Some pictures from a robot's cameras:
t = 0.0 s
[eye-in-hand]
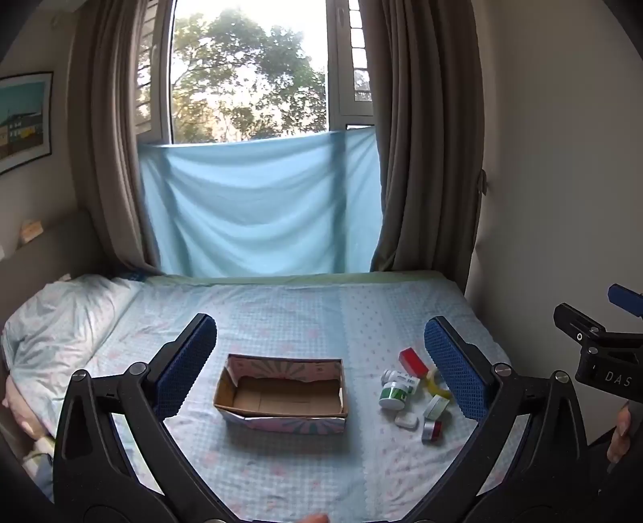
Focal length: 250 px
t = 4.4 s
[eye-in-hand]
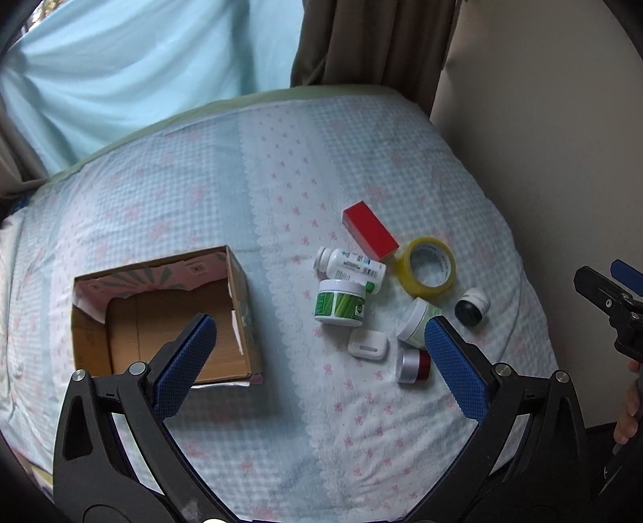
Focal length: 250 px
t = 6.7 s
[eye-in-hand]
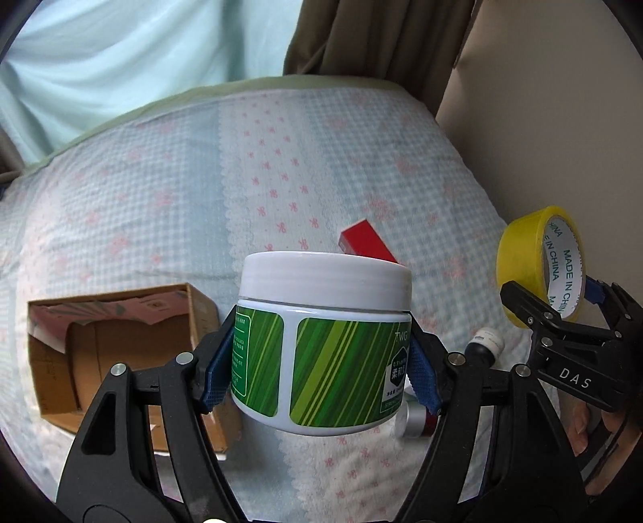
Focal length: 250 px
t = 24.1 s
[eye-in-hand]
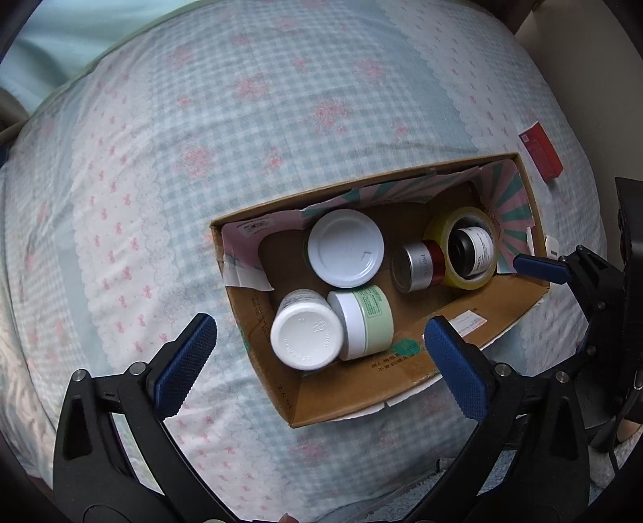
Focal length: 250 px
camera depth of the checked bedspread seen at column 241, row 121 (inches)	10
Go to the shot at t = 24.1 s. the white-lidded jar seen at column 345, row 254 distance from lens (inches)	8
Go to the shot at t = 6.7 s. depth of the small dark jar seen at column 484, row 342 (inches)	10
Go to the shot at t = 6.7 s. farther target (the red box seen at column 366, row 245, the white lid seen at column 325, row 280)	red box
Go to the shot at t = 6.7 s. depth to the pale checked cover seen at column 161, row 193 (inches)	14
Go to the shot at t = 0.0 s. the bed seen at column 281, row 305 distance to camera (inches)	36
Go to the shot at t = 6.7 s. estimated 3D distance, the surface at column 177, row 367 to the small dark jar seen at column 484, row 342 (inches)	14
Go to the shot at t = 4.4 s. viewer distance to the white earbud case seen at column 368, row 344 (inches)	13
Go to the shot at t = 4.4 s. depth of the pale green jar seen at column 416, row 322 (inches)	12
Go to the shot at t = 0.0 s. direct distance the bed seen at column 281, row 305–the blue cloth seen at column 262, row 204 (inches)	20
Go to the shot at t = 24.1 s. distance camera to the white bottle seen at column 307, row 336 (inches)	6
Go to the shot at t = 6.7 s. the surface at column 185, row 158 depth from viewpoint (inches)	15
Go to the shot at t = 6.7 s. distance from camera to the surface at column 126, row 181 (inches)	14
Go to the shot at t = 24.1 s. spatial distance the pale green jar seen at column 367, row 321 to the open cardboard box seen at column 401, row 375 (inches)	2
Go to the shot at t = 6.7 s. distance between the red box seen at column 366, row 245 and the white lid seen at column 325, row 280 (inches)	10
